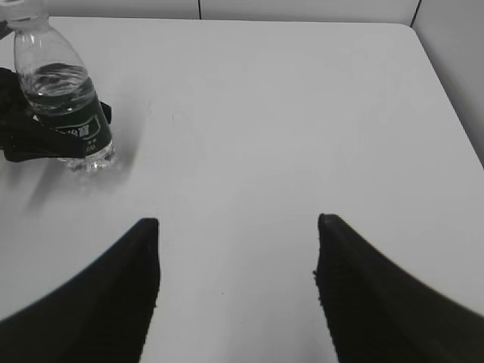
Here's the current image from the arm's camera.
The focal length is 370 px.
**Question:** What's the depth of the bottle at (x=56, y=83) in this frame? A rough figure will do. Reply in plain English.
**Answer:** The distance between the lens and the bottle at (x=56, y=83) is 13 in.

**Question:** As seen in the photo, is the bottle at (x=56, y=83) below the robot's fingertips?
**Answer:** No.

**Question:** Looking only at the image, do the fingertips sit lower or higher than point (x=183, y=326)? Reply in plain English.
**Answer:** The fingertips are higher in the image.

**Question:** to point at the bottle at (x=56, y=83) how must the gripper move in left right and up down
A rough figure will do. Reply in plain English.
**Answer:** The in-plane displacement between the gripper axis and the bottle at (x=56, y=83) amounts to 6 in left and 0 in up.

